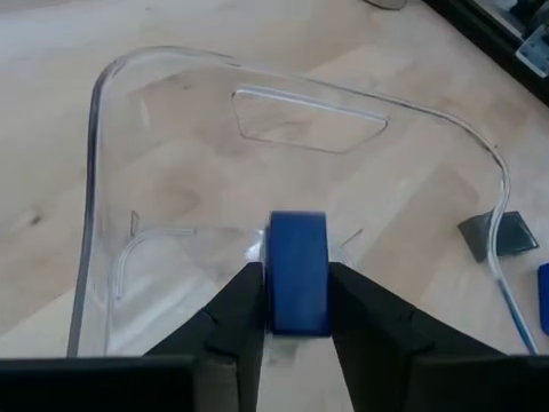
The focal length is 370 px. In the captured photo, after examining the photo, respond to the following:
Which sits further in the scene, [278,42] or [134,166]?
[278,42]

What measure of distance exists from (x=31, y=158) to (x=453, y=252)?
0.29 meters

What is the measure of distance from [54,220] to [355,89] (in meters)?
0.28

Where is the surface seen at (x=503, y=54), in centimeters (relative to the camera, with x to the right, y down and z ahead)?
(31.3, -20.8, 52.0)

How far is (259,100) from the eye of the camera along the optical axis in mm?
292

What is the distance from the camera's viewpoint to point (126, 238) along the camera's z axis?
194 millimetres

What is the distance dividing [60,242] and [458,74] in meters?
0.47

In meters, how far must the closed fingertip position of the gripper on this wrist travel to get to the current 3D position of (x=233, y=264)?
0.11

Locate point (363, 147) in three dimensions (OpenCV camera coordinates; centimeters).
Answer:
(7.3, -4.9, 31.3)

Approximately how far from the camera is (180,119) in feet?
0.82

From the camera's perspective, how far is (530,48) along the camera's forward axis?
1.756 ft

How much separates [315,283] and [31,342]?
135 millimetres

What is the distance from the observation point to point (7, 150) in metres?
0.19

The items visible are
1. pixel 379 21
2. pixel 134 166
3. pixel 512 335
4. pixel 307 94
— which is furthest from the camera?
pixel 379 21

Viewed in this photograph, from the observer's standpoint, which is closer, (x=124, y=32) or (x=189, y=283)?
(x=189, y=283)

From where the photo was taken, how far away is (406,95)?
384 millimetres

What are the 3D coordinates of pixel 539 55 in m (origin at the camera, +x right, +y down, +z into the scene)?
(0.368, -0.209, 0.531)

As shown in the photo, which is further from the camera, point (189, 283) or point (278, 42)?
point (278, 42)

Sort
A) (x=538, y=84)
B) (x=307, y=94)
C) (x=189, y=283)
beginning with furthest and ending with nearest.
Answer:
(x=538, y=84), (x=307, y=94), (x=189, y=283)

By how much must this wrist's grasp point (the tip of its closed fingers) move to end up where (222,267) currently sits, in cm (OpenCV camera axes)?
(-3.5, 1.4, 9.9)

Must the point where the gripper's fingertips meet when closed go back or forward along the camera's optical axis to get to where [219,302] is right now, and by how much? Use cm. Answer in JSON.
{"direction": "back", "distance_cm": 3.2}

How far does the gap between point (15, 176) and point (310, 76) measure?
24.6cm

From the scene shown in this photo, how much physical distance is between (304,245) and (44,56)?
0.23 meters

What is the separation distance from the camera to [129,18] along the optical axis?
0.28m

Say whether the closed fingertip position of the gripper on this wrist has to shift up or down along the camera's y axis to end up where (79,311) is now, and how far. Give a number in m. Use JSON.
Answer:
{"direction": "down", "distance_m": 0.029}

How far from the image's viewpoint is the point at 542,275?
0.31m

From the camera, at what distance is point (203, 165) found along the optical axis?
239 millimetres
